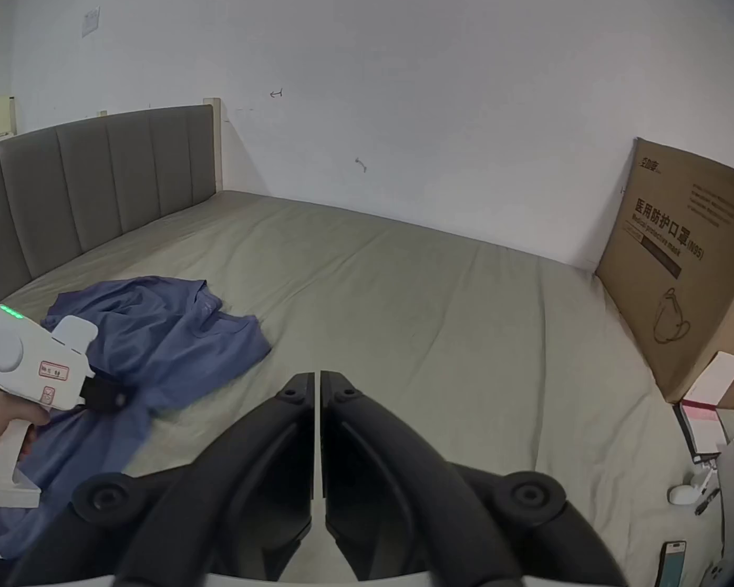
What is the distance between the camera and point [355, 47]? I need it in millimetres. The camera is 715 mm from point [355, 47].
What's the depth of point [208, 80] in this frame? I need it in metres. About 0.839 m.
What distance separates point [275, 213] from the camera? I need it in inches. Its depth is about 35.9 in.
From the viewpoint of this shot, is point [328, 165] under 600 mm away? no
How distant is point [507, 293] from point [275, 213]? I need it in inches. About 28.7 in.
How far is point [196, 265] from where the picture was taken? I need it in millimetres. Depth: 595 mm.
